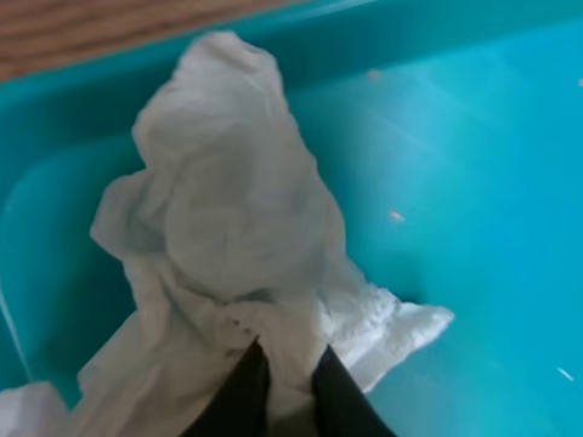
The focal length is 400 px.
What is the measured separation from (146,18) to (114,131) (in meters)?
0.028

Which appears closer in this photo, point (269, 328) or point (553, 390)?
point (269, 328)

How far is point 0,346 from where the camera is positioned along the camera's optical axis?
10.5cm

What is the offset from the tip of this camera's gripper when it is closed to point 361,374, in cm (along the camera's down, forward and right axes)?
(0.5, 0.4, 1.9)

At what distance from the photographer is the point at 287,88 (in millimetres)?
94

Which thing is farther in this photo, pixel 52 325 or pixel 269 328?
pixel 52 325

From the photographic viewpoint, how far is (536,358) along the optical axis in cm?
10.5

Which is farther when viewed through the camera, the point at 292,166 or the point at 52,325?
the point at 52,325

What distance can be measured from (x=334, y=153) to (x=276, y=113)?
0.021 m

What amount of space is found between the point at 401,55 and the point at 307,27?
0.024m

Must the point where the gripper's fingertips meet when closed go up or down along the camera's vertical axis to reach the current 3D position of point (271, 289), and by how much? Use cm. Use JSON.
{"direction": "up", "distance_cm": 1.8}

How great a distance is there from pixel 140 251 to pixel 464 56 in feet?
0.292

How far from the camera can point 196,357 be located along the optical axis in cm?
8.9

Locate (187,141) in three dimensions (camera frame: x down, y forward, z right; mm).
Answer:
(-16, 84, -22)

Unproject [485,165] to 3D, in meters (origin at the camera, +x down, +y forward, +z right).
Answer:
(-0.013, 0.097, 0.048)

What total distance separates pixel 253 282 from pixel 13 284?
6.8 cm

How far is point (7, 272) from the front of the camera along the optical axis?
0.340 feet

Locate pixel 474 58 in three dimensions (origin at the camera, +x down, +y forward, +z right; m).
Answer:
(-0.038, 0.093, 0.043)

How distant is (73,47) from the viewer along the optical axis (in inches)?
3.76

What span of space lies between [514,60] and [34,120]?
0.112m

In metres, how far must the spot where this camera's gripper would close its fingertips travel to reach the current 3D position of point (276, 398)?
0.019

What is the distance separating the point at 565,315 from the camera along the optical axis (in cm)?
10.2

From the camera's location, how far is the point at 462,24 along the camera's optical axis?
0.292ft

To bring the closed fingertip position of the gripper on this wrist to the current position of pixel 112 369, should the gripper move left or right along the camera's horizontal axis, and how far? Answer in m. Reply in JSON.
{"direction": "left", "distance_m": 0.042}

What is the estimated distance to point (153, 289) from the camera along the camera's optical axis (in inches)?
3.55
